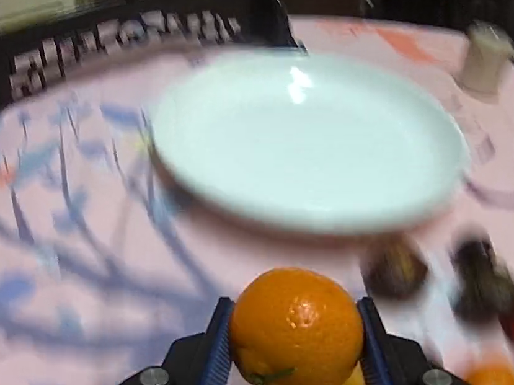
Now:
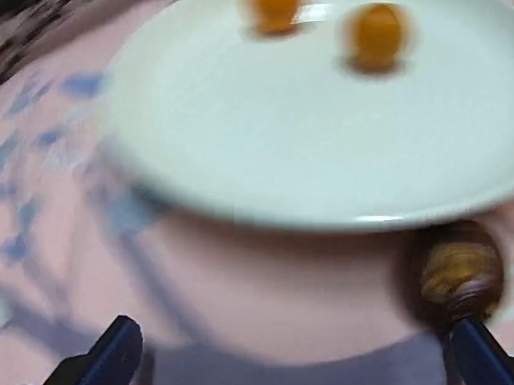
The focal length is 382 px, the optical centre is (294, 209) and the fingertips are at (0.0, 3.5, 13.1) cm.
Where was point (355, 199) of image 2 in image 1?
[316, 212]
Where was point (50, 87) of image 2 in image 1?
[88, 109]
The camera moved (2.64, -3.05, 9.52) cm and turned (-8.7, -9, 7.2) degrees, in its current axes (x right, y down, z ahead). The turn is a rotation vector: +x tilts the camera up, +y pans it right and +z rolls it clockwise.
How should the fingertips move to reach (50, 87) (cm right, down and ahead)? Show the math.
In image 1: (88, 109)
Lens distortion: too large to triangulate
Depth by eye: about 23.9 cm
Right of the camera: about -18.7 cm
Down from the camera: about -9.3 cm
Offset = (right, down, depth) - fingertips = (-18.7, -9.3, 23.9) - (0.0, 3.5, 13.1) = (-18.7, -12.8, 10.8) cm
Would closing now pinch that exact spot? no
